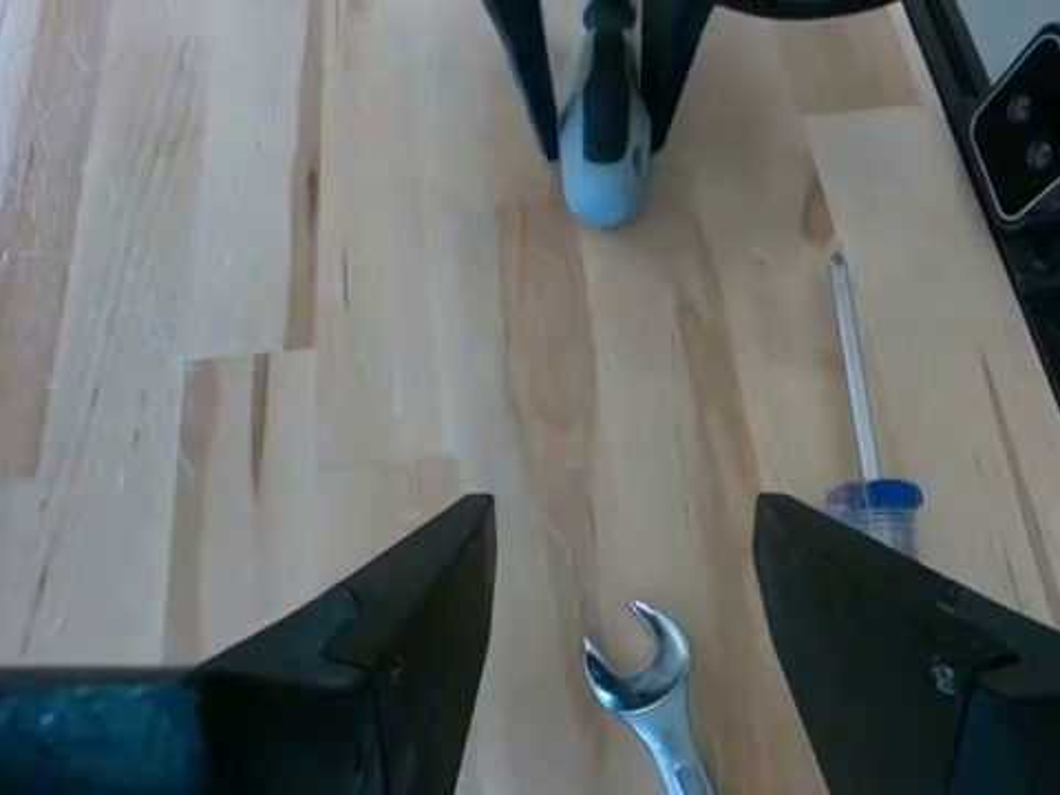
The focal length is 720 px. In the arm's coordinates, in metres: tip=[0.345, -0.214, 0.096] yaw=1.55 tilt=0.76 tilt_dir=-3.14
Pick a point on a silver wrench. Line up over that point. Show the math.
Silver wrench: pixel (648, 690)
Spot straight below the gripper: (616, 614)
Error right in the picture ≈ 0.008 m
Error up in the picture ≈ -0.020 m
Picture right, in the arm's axes = (cos(yaw), sin(yaw)) = (cos(1.55), sin(1.55)) = (0.021, 1.000)
Picture up, in the arm's axes = (-sin(yaw), cos(yaw)) = (-1.000, 0.021)
Move = error right × picture right + error up × picture up = 0.008 × (0.021, 1.000) + (-0.020) × (-1.000, 0.021) = (0.020, 0.008) m
Target = tip + move = (0.345, -0.214) + (0.020, 0.008) = (0.365, -0.206) m
Distance to move = √(0.020² + 0.008²) = 0.022 m
Already lined up (within 0.02 m)? 0.022 ≥ 0.02, so no
